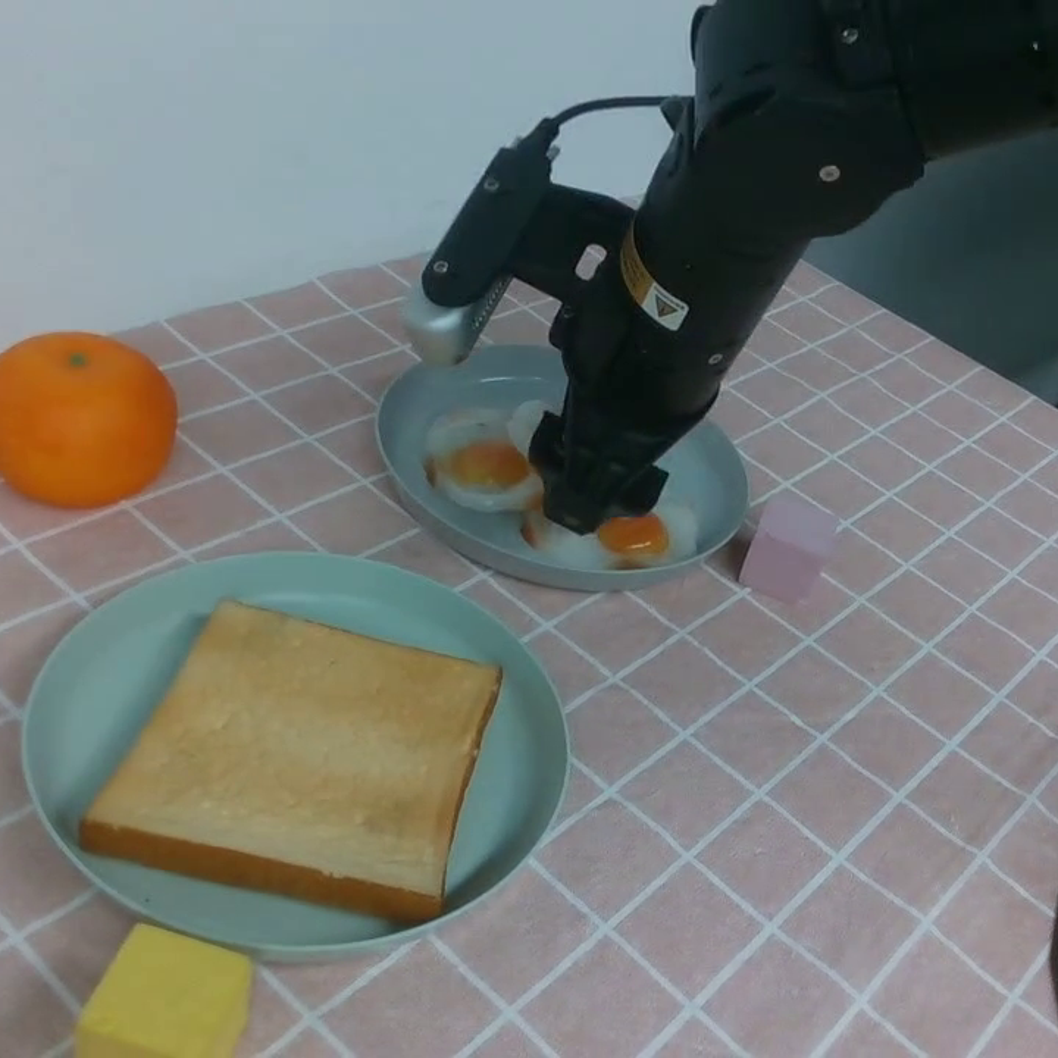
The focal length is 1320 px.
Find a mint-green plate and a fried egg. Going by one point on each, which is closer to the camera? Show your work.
Mint-green plate: pixel (109, 670), depth ≈ 50.4 cm
Fried egg: pixel (644, 541), depth ≈ 62.3 cm
Compare the depths: 50.4 < 62.3
Closer: mint-green plate
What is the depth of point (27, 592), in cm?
53.1
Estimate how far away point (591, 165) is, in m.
0.894
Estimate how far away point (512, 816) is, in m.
0.504
